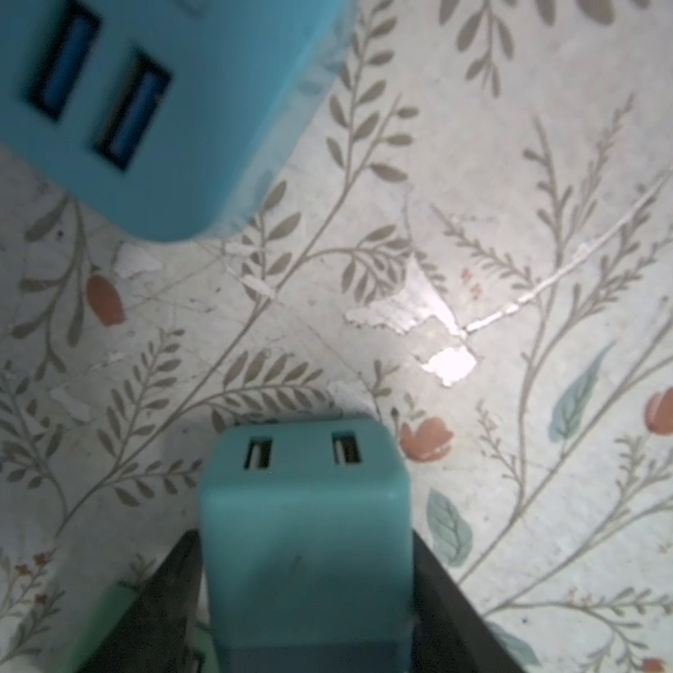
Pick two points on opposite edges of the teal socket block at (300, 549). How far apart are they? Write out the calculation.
True size ~ 3.8 cm
Opposite edges: (204, 554), (412, 544)
Size in the image = sqrt((412 - 204)**2 + (554 - 544)**2) = 208 px
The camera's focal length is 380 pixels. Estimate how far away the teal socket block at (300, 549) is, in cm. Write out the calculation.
Depth = focal length * true size / size in the image = 380 * 3.8 / 208 = 6.9 cm
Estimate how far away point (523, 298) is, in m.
0.082
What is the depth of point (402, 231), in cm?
7.9
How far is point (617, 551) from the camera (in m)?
0.100
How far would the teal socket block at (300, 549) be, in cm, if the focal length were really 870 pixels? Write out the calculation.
Depth = focal length * true size / size in the image = 870 * 3.8 / 208 = 15.9 cm
